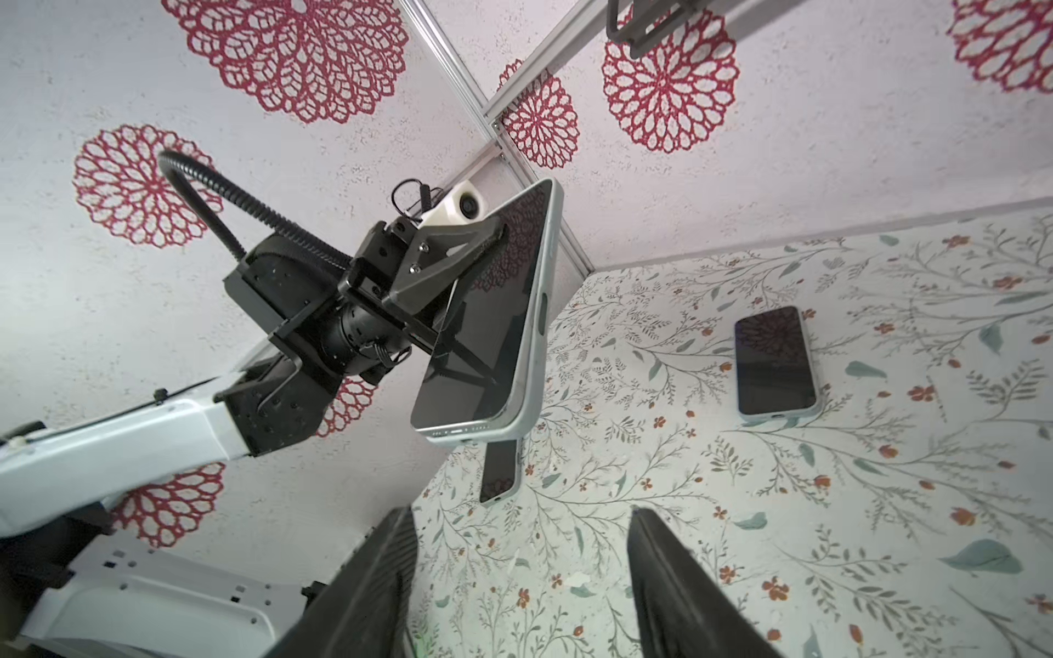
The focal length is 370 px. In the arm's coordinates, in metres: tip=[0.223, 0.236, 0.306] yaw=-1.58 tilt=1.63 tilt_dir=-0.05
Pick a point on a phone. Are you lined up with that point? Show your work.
Phone: pixel (773, 357)
Going straight down, the gripper lands: below the picture
Offset right in the picture ≈ 0.149 m
Offset up in the picture ≈ 0.300 m
Picture right, in the arm's axes = (cos(yaw), sin(yaw)) = (cos(-1.58), sin(-1.58)) = (-0.009, -1.000)
Picture up, in the arm's axes = (-sin(yaw), cos(yaw)) = (1.000, -0.009)
Move = offset right × picture right + offset up × picture up = 0.149 × (-0.009, -1.000) + 0.300 × (1.000, -0.009) = (0.299, -0.152) m
Target = tip + move = (0.223, 0.236) + (0.299, -0.152) = (0.522, 0.084) m
Distance to move = √(0.299² + (-0.152)²) = 0.335 m
Lined up (within 0.02 m)? 0.335 ≥ 0.02, so no
